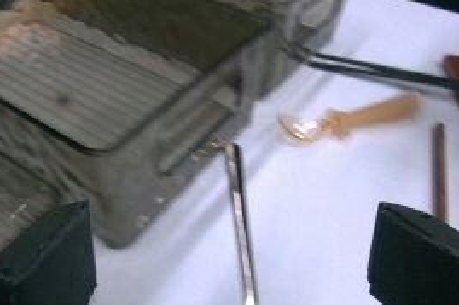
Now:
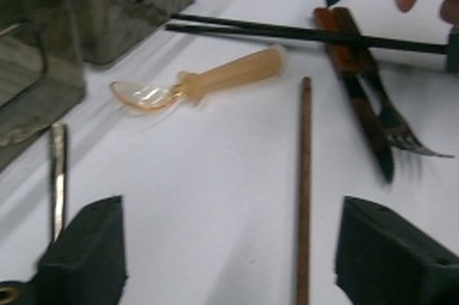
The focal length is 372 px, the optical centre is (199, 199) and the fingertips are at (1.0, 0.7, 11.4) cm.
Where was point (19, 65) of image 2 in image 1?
[217, 102]
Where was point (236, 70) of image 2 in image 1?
[378, 112]
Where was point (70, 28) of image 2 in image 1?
[255, 72]
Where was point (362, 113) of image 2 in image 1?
out of view
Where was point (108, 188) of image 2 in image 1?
[276, 203]
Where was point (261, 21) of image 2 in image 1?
[396, 64]
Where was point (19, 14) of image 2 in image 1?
[236, 66]
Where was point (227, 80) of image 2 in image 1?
[369, 120]
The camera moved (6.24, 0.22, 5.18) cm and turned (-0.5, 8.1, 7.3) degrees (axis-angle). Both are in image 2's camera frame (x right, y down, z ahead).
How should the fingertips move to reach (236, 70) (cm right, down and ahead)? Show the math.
In image 1: (378, 112)
Lens distortion: small
With the camera's turn undone = (378, 112) rotated by (0.5, -8.1, -7.3) degrees = (306, 96)
Disparity in x = 306 − 236 = 70 px
Pixels from centre = 306 − 199 = 107 px
Depth = (focal length × move right − pixels from centre × move ahead) ÷ disparity = (372 × 6.24 − 107 × 5.18) ÷ 70 = (2321.28 − 554.26) ÷ 70 = 1767.02 ÷ 70 = 25.2 cm
Right of the camera = (x − centre x) × depth ÷ focal length = (236 − 199) × 25.2 ÷ 372 = 2.5 cm
Down from the camera = (y − centre y) × depth ÷ focal length = (70 − 199) × 25.2 ÷ 372 = -8.7 cm
Offset = (right, down, depth) − fingertips = (2.5, -8.7, 25.2) − (1.0, 0.7, 11.4) = (1.5, -9.4, 13.8) cm
If I closed now, would that point be between the fingertips? no
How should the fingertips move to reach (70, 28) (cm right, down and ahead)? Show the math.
In image 1: (255, 72)
Lens distortion: small
With the camera's turn undone = (255, 72) rotated by (0.5, -8.1, -7.3) degrees = (186, 67)
Disparity in x = 186 − 70 = 116 px
Pixels from centre = 186 − 199 = -13 px
Depth = (focal length × move right − pixels from centre × move ahead) ÷ disparity = (372 × 6.24 − (-13) × 5.18) ÷ 116 = (2321.28 − (-67.34)) ÷ 116 = 2388.62 ÷ 116 = 20.6 cm
Right of the camera = (x − centre x) × depth ÷ focal length = (70 − 199) × 20.6 ÷ 372 = -7.1 cm
Down from the camera = (y − centre y) × depth ÷ focal length = (28 − 199) × 20.6 ÷ 372 = -9.5 cm
Offset = (right, down, depth) − fingertips = (-7.1, -9.5, 20.6) − (1.0, 0.7, 11.4) = (-8.1, -10.2, 9.2) cm
If I closed now, would that point be between the fingertips? no
